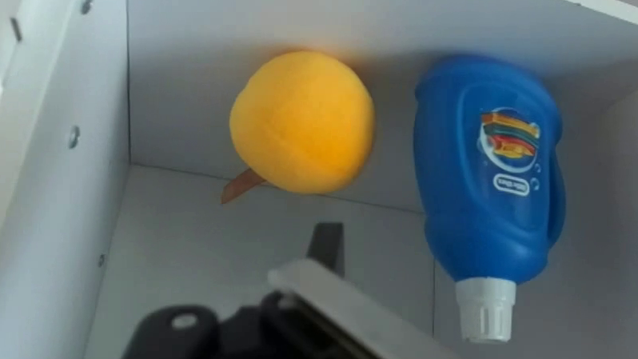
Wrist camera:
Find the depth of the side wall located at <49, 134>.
16.8 cm.

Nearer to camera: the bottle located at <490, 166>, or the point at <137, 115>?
The bottle located at <490, 166>.

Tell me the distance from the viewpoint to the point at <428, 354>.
8.8 cm.

